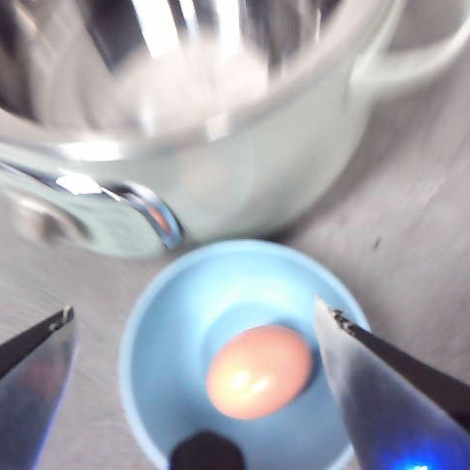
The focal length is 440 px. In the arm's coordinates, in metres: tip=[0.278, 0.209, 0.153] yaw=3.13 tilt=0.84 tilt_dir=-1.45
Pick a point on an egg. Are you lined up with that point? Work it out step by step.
Egg: pixel (260, 371)
Spot straight below the gripper: (224, 373)
Gap right in the image ≈ 0.019 m
Gap up in the image ≈ 0.001 m
Image right, in the arm's axes = (cos(yaw), sin(yaw)) = (cos(3.13), sin(3.13)) = (-1.000, 0.012)
Image up, in the arm's axes = (-sin(yaw), cos(yaw)) = (-0.012, -1.000)
Move = gap right * image right + gap up * image up = 0.019 * (-1.000, 0.012) + 0.001 * (-0.012, -1.000) = (-0.019, -0.001) m
New position = tip + move = (0.278, 0.209) + (-0.019, -0.001) = (0.259, 0.208) m
Distance to move = sqrt((-0.019)^2 + (-0.001)^2) = 0.019 m
Lined up (within 0.02 m)? 0.019 < 0.02, so yes
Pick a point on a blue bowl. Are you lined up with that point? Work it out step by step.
Blue bowl: pixel (164, 323)
Spot straight below the gripper: (224, 373)
Gap right in the image ≈ -0.032 m
Gap up in the image ≈ 0.027 m
Image right, in the arm's axes = (cos(yaw), sin(yaw)) = (cos(3.13), sin(3.13)) = (-1.000, 0.012)
Image up, in the arm's axes = (-sin(yaw), cos(yaw)) = (-0.012, -1.000)
Move = gap right * image right + gap up * image up = -0.032 * (-1.000, 0.012) + 0.027 * (-0.012, -1.000) = (0.032, -0.027) m
New position = tip + move = (0.278, 0.209) + (0.032, -0.027) = (0.310, 0.182) m
Distance to move = sqrt(0.032^2 + (-0.027)^2) = 0.042 m
Lined up (within 0.02 m)? 0.042 >= 0.02, so no
